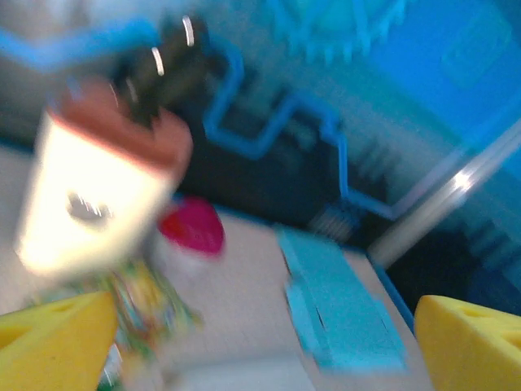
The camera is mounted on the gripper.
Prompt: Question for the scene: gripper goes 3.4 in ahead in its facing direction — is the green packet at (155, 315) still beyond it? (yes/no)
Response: yes

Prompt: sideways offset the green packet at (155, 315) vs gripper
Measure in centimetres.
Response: 12.8 cm left

